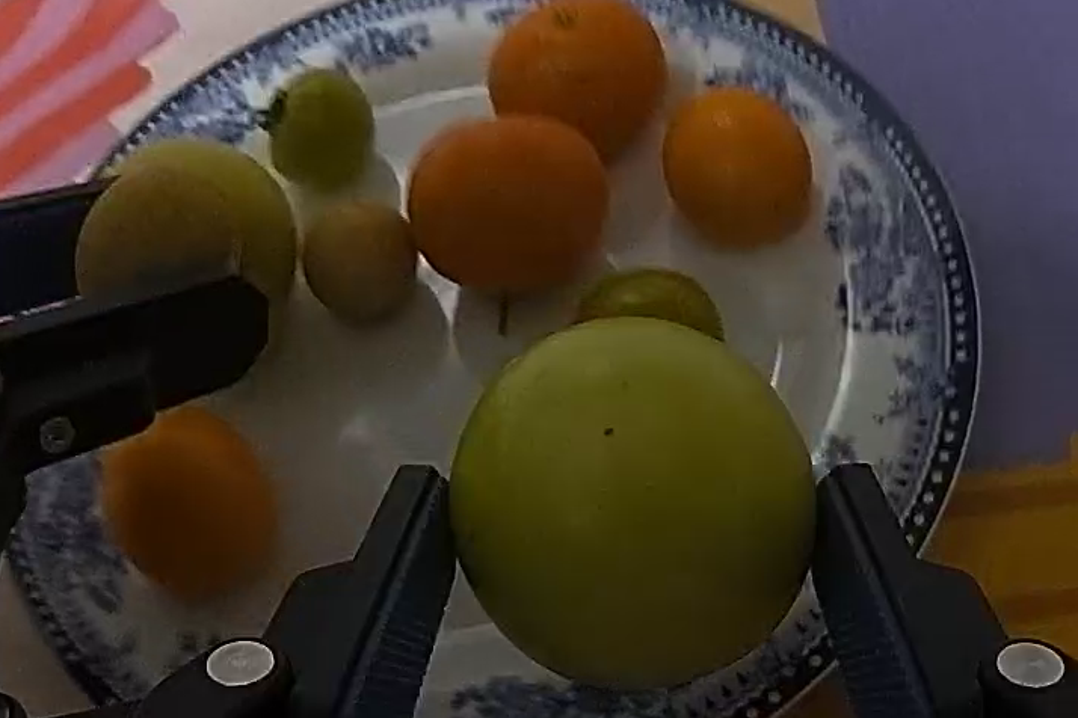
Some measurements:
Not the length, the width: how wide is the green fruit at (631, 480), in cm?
4.4 centimeters
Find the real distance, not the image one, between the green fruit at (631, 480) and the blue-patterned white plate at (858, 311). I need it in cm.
9.1 centimeters
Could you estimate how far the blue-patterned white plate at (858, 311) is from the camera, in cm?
17.8 centimeters
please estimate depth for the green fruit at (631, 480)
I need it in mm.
100 millimeters
